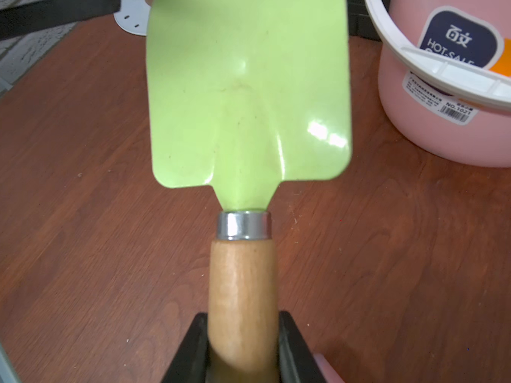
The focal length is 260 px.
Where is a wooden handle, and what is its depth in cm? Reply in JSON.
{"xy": [242, 373], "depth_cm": 6.3}
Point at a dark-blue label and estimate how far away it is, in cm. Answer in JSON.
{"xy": [457, 38], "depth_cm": 14.4}
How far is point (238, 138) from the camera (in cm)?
8.5
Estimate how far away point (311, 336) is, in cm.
19.7
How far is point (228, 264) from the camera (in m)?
0.07
